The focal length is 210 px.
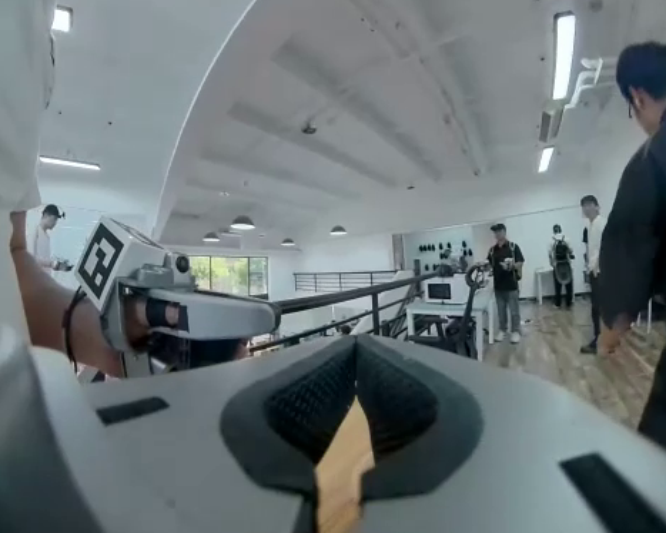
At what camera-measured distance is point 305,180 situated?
532.5 centimetres

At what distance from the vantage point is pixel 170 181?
77.80 inches

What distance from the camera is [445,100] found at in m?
2.129

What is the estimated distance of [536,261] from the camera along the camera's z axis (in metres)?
3.777

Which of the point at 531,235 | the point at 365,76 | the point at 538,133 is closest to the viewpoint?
the point at 365,76

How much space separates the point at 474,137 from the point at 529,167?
248.8 cm

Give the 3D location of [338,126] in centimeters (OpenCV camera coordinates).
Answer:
(5.7, -247.4, 330.4)

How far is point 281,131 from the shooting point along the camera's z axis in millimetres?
3373

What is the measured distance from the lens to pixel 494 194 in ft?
14.564

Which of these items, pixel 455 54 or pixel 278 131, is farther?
pixel 278 131

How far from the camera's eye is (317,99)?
262.1 centimetres

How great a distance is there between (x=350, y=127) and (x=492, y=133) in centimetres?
274.0

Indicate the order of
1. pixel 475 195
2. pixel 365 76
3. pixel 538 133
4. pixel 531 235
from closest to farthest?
pixel 365 76 < pixel 538 133 < pixel 531 235 < pixel 475 195

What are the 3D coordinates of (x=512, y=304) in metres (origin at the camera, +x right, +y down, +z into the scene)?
(2.427, 0.608, 2.383)

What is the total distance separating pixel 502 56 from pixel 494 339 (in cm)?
369.2

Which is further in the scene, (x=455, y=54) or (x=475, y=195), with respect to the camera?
(x=475, y=195)

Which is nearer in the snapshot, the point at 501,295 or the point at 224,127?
the point at 501,295

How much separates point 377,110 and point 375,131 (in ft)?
1.241

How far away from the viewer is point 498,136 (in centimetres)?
290.7

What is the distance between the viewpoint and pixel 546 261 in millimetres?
3593

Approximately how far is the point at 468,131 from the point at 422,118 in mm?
840

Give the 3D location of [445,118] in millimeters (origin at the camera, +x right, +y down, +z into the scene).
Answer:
(1760, -2301, 2603)

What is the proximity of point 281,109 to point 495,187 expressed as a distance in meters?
5.342
